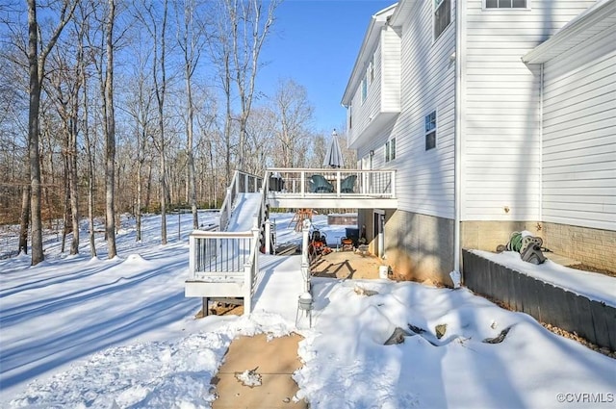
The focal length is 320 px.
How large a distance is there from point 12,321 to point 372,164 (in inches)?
502

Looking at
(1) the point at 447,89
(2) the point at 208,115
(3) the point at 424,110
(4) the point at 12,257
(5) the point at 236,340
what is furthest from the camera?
(2) the point at 208,115

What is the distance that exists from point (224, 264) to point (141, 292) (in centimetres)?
194

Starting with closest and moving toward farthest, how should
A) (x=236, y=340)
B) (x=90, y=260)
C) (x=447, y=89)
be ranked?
(x=236, y=340) → (x=447, y=89) → (x=90, y=260)

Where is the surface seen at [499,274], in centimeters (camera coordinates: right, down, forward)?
(302, 111, 504)

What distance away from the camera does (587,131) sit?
16.7ft

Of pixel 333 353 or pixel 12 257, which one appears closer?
pixel 333 353

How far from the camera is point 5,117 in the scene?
1728 centimetres

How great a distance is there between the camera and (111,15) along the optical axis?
10.8m

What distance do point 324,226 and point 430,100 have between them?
18.9 m

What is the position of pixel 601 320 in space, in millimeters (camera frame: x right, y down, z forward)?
(2963, 1177, 3223)

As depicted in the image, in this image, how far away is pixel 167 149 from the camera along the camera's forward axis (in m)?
33.3

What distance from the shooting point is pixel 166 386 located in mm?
3115

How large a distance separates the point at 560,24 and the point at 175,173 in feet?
132

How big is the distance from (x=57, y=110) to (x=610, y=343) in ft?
59.7

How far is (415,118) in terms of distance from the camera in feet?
28.9

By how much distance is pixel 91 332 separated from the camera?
465 cm

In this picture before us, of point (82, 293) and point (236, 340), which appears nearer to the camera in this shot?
point (236, 340)

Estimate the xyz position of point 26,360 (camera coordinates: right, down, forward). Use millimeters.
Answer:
(-3345, 1853, 3787)

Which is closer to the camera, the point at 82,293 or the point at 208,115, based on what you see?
the point at 82,293

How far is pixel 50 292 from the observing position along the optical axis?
6.56 metres

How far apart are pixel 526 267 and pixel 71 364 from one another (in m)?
6.24

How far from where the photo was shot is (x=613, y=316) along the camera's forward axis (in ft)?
10.1
